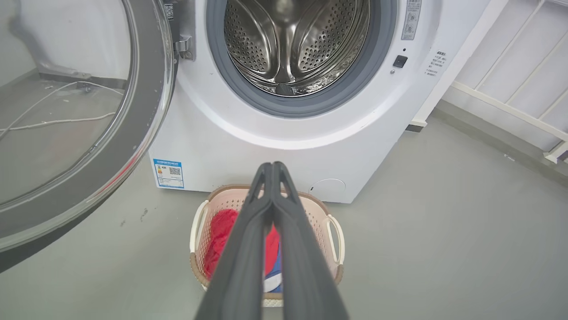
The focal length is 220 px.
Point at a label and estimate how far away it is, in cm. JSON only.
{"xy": [168, 168], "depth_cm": 57.1}
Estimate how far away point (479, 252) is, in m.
0.719
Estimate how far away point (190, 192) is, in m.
0.662
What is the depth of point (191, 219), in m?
0.598
